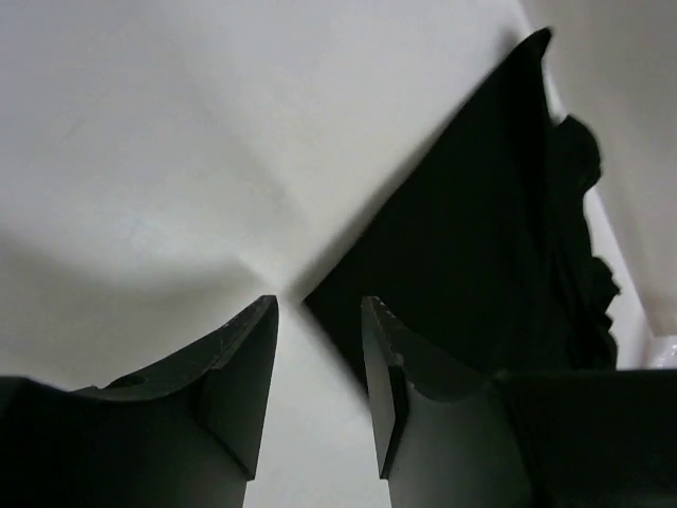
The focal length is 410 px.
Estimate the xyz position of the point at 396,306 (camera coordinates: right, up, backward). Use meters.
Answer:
(0.036, -0.026, -0.228)

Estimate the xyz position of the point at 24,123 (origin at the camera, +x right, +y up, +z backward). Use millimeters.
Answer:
(-89, 40, -119)

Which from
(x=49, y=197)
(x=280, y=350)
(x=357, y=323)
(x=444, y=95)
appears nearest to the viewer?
(x=49, y=197)

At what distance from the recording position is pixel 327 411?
203 mm

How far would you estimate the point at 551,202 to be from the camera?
1.043 ft

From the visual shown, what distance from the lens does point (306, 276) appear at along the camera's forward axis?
0.621ft

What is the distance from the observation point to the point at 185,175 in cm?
15.1

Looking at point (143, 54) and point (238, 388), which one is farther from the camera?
point (143, 54)

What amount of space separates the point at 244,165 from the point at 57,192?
0.216 ft

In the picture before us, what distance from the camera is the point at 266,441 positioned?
18.1 cm

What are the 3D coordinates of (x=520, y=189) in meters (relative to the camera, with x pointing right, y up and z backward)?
(0.141, 0.052, -0.303)

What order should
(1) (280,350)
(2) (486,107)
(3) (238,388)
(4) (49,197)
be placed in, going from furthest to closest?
(2) (486,107), (1) (280,350), (4) (49,197), (3) (238,388)

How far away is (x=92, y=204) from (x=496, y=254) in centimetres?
25.0

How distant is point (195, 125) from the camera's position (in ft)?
0.496

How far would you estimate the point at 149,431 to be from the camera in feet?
0.165

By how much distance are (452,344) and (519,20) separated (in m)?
0.241

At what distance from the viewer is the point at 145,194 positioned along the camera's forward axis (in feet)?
0.466

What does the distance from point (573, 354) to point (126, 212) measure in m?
0.394

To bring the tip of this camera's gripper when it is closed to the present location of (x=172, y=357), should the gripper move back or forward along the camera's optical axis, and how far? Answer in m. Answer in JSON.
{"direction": "back", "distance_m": 0.060}

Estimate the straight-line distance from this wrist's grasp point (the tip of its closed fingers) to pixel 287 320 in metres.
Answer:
0.039

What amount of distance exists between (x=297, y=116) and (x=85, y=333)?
11.8 cm

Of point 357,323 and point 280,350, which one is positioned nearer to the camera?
point 280,350

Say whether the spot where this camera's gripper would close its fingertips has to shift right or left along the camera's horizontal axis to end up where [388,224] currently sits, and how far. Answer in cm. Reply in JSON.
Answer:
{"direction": "right", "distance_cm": 3.6}

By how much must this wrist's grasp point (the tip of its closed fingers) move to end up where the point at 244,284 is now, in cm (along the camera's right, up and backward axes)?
(-3.0, 0.7, -2.0)

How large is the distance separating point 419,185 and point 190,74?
0.135 meters

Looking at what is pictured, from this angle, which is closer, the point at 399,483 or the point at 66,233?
the point at 399,483

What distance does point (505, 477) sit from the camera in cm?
3.6
